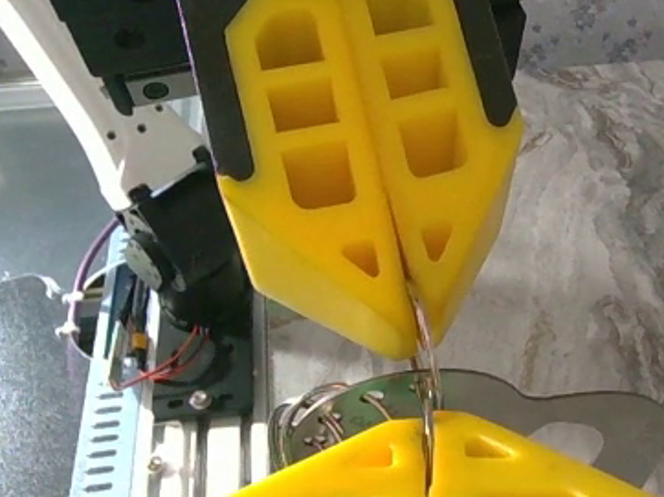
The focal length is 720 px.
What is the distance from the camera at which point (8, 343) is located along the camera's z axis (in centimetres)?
58.3

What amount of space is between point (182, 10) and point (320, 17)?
2.3 centimetres

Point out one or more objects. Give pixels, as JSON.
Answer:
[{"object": "keyring", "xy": [424, 323]}, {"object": "flat metal tag", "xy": [619, 417]}]

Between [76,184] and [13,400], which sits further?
[76,184]

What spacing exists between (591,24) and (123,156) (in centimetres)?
57.2

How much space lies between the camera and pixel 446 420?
3.53 inches

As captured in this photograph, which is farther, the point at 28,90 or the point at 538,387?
the point at 28,90

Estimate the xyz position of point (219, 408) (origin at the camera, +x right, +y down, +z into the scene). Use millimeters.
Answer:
(-78, 111, 531)

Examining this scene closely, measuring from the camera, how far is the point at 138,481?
1.678 feet

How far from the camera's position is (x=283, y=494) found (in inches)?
2.98

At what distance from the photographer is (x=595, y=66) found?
29.55 inches

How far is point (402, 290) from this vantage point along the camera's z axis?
0.111 m

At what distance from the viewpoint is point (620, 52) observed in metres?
0.816

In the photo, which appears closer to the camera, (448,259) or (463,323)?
(448,259)

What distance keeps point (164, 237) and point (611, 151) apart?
43.8 centimetres

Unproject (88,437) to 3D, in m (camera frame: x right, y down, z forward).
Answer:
(-0.167, 0.130, 0.534)

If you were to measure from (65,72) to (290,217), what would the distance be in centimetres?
36.7

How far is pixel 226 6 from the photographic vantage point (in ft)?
0.395
